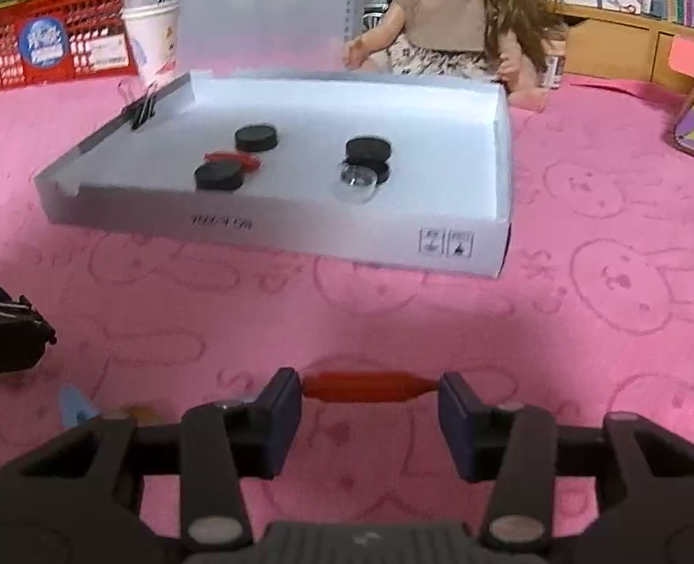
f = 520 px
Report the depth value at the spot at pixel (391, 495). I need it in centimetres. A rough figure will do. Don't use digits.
seventeen centimetres
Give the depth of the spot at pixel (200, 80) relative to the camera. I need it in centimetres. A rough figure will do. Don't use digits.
forty-six centimetres
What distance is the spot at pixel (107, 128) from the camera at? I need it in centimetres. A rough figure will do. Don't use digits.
thirty-six centimetres
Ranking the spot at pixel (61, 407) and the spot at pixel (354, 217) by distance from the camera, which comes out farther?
the spot at pixel (354, 217)
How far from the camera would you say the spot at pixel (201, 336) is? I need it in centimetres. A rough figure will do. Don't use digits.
twenty-three centimetres
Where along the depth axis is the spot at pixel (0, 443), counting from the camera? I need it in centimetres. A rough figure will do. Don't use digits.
eighteen centimetres
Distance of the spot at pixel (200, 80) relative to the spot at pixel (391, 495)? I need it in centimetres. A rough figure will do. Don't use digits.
forty-three centimetres
